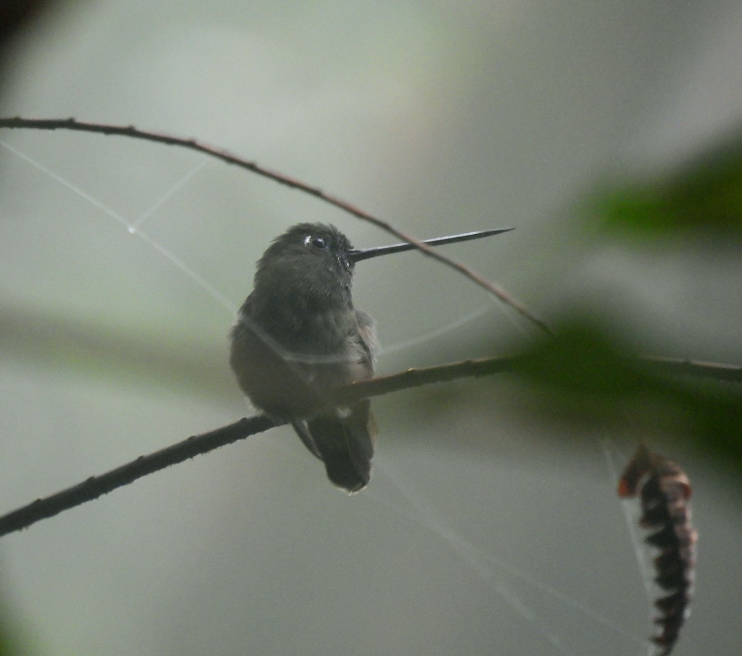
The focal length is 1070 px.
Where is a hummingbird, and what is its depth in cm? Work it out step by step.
Position in the image: (314, 343)
Edge pixels: (307, 223), (336, 485)
Apparent size = sqrt((336 - 307)^2 + (485 - 223)^2) = 264 px
Actual size: about 5.2 cm
Distance from the camera = focal length * actual size / apparent size = 1070 * 5.2 / 264 = 21.1 cm
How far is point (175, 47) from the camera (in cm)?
23.8
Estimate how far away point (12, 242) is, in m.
0.222
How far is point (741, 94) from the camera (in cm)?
18.8
